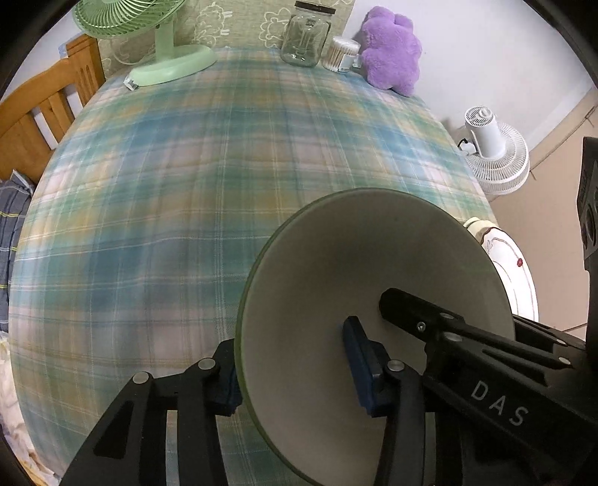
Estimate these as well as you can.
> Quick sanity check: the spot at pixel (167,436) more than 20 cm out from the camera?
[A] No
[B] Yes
A
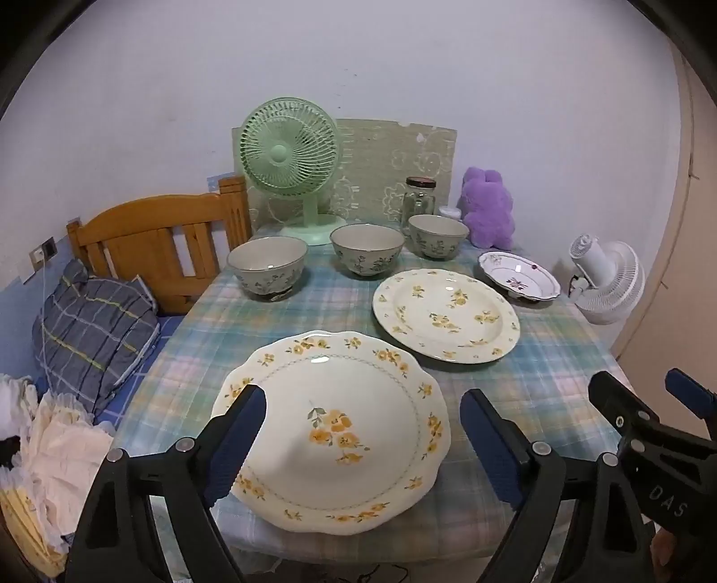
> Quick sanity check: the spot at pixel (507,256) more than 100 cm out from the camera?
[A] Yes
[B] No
B
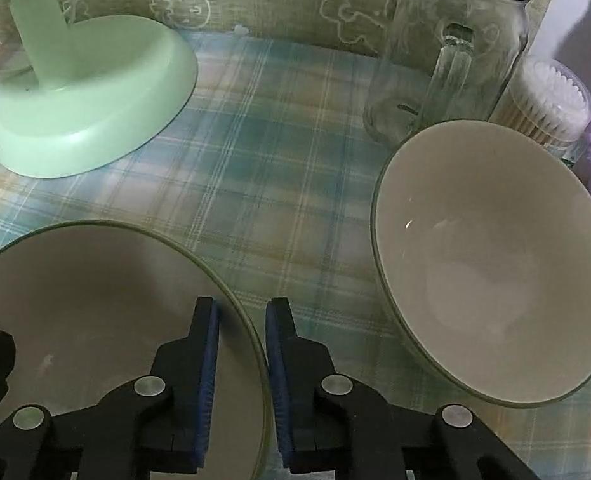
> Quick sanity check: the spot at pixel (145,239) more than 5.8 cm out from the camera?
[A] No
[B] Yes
B
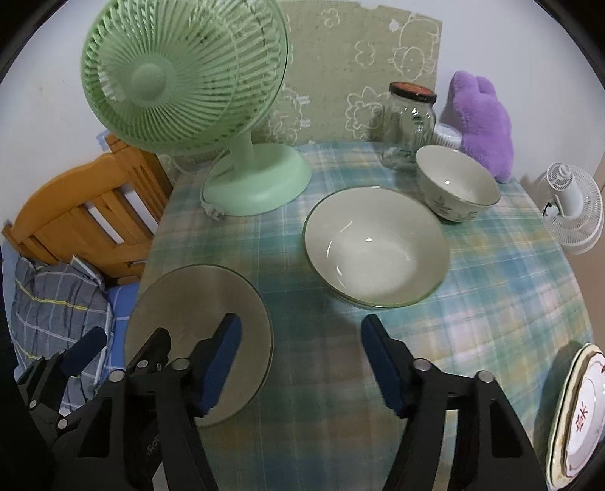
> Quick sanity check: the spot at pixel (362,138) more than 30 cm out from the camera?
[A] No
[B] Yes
B
